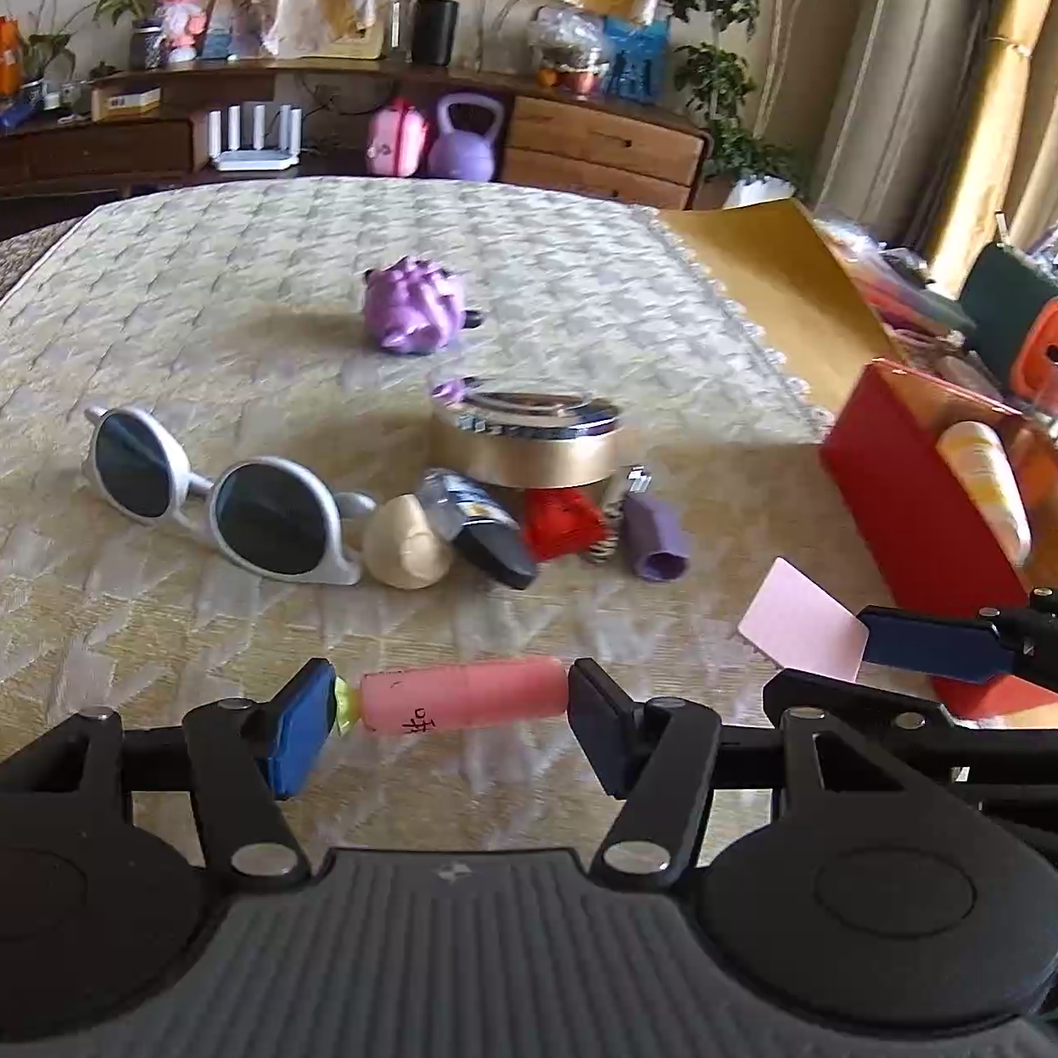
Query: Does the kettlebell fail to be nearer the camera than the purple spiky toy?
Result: Yes
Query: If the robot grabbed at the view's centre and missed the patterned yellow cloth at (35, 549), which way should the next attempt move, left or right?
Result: Left
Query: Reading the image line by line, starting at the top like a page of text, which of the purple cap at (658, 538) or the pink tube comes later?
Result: The pink tube
